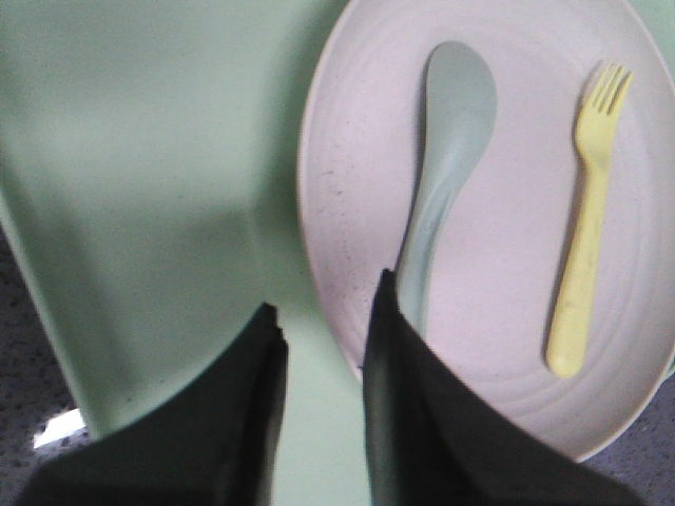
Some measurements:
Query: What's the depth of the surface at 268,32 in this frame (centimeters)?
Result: about 18.9 cm
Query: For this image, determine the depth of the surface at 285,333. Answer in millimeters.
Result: about 191 mm
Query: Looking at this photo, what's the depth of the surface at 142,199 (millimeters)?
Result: about 169 mm
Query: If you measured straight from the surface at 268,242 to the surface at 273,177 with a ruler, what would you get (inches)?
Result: about 0.9 in
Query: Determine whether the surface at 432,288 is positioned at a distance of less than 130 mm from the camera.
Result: nope
